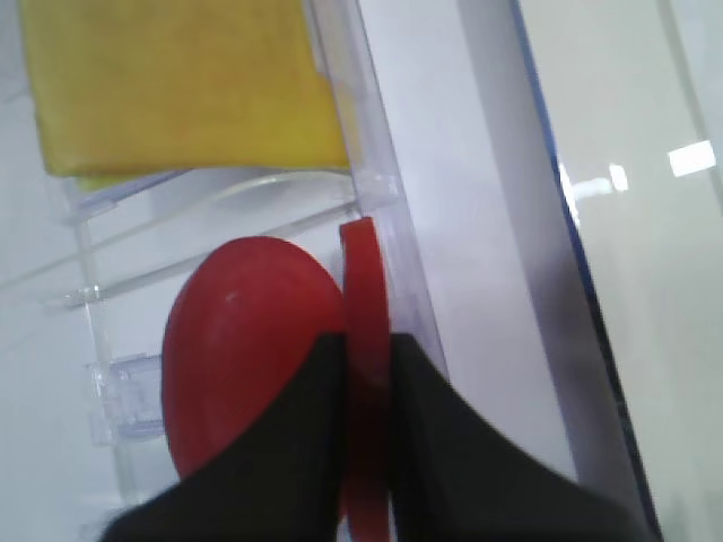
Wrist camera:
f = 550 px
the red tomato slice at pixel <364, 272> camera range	108 mm
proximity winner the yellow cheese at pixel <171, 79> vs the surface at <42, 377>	the yellow cheese at pixel <171, 79>
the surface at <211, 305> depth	140 mm
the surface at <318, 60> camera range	171 mm
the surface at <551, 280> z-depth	164 mm
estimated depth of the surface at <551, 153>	161 mm
